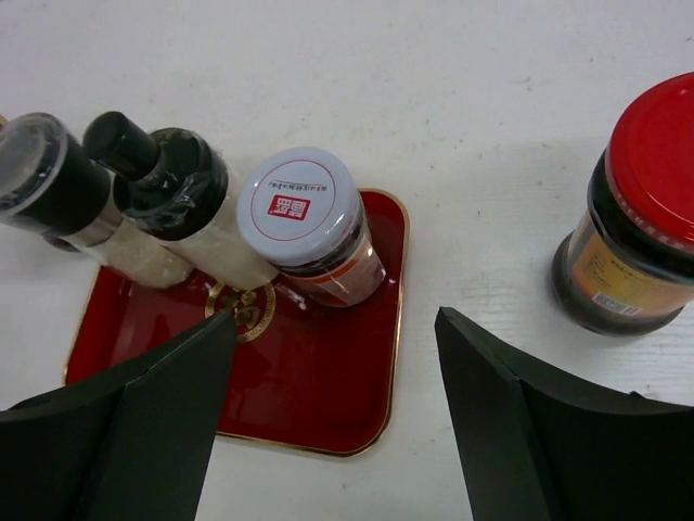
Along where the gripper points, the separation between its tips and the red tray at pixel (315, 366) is 1.8 in.
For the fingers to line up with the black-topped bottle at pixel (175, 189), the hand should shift 3.1 in left.
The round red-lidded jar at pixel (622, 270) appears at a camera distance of 6.6 in.
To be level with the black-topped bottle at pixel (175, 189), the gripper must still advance 3.2 in.
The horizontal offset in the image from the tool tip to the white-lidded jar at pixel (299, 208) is 0.7 in left.
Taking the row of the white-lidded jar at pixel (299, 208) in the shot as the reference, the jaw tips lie below it.
